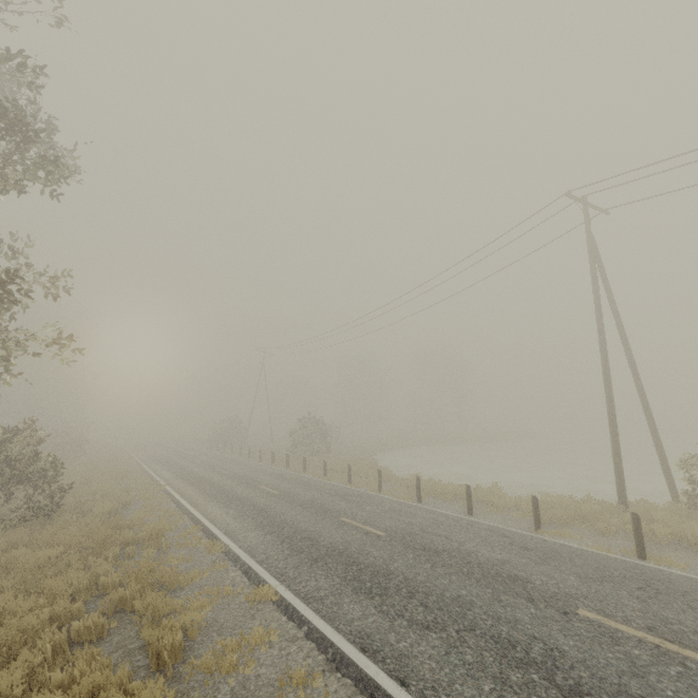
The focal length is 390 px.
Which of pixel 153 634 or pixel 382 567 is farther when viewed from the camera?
pixel 382 567

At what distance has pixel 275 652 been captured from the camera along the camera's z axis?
6.16m

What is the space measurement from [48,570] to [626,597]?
12303 mm

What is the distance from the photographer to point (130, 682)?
5.48 meters

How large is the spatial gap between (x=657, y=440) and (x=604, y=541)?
7.19 m

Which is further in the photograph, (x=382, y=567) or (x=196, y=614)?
(x=382, y=567)

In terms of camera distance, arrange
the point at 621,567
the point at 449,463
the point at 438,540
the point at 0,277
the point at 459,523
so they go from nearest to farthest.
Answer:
the point at 0,277
the point at 621,567
the point at 438,540
the point at 459,523
the point at 449,463

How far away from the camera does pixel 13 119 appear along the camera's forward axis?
25.7 feet

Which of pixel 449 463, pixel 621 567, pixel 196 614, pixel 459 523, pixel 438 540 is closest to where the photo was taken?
pixel 196 614

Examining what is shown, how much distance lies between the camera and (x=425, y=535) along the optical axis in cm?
1092

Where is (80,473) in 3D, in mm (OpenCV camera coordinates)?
(-17987, 8348, 25663)

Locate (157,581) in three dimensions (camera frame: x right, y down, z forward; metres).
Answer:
(-4.34, 5.25, 8.79)

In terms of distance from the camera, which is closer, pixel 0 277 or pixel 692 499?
pixel 0 277

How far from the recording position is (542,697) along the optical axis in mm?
4859

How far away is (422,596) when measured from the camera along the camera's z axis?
7.40 metres

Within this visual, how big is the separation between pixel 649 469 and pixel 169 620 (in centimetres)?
3083

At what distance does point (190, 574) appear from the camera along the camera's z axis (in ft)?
29.9

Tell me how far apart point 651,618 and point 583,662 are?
202cm

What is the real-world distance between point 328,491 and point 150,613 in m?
11.1

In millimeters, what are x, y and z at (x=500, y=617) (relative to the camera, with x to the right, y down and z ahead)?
(2465, 4396, 6617)
